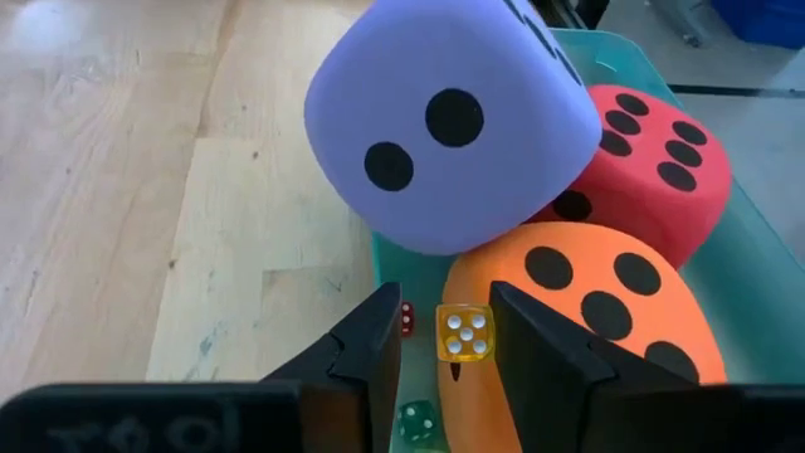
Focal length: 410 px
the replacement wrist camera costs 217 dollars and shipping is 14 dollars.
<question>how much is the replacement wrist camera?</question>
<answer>it costs 217 dollars.</answer>
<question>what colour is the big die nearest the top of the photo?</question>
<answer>it's a light purple.</answer>
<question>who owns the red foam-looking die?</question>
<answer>can't tell from the photo</answer>
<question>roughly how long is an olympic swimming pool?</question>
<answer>50 metres</answer>
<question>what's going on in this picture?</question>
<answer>a black gripper is holding a small yellow die over a teal bin with big and small dice in it, next to a wooden surface.</answer>
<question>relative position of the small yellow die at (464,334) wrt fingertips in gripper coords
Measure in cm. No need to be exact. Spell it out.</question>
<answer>Zero centimetres right, then zero centimetres down, then one centimetre back</answer>
